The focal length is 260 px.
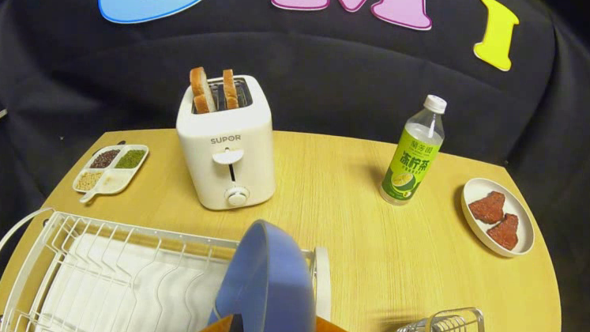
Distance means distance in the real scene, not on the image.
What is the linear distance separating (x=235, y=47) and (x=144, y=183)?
372 millimetres

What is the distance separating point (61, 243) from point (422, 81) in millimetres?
851

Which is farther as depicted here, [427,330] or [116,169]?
[116,169]

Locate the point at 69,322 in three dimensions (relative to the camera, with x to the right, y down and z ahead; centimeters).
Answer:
(-31.9, 23.0, 18.9)

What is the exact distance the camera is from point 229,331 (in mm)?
96

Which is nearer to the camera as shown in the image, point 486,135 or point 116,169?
point 116,169

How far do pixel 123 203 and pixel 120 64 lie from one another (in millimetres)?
394

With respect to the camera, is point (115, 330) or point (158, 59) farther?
point (158, 59)

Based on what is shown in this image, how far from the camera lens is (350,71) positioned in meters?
0.546

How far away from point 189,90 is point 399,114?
0.494 meters

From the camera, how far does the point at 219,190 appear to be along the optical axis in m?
0.357

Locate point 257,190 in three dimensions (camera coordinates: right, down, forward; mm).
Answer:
(-55, 41, 378)

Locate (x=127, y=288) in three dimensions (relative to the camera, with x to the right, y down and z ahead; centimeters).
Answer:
(-22.6, 17.7, 25.6)

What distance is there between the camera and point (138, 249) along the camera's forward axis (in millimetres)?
307

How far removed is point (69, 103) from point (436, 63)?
0.974m

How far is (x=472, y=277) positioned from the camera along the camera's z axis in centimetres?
30.9

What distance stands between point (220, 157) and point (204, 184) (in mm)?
71

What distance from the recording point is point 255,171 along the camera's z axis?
0.352m

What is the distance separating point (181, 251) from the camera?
12.37 inches

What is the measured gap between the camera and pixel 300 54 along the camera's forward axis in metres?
0.516

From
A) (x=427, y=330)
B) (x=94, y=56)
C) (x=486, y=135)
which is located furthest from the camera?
(x=486, y=135)

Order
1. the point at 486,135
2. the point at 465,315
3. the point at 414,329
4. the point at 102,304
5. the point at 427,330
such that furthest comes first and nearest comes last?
the point at 486,135, the point at 465,315, the point at 102,304, the point at 414,329, the point at 427,330

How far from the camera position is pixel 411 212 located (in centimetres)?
41.5
